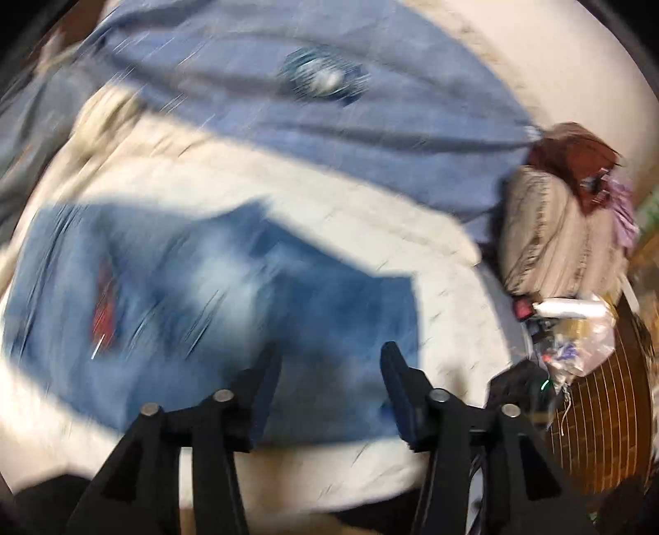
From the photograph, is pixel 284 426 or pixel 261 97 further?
pixel 261 97

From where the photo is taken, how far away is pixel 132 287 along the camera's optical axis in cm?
15.7

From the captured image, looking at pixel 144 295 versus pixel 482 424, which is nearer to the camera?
pixel 482 424

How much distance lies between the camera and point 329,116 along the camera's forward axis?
37.5cm

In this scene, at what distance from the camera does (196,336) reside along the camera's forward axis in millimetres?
169

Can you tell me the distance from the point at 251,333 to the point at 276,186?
0.745ft

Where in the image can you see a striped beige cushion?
(548, 234)

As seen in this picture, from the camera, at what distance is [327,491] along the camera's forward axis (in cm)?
16.5

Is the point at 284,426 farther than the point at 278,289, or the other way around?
the point at 278,289

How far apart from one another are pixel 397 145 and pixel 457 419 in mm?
481

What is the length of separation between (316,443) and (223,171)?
351 mm

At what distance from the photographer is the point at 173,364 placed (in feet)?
0.505

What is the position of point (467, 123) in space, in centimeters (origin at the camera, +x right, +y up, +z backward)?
(30.5, 35.2, -41.4)

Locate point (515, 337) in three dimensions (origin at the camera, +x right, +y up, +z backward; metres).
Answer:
(0.412, -0.119, -0.438)

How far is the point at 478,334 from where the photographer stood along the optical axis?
0.356 metres

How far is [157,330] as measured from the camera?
0.518 feet

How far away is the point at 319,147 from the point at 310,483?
465 mm

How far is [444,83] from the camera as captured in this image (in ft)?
1.189
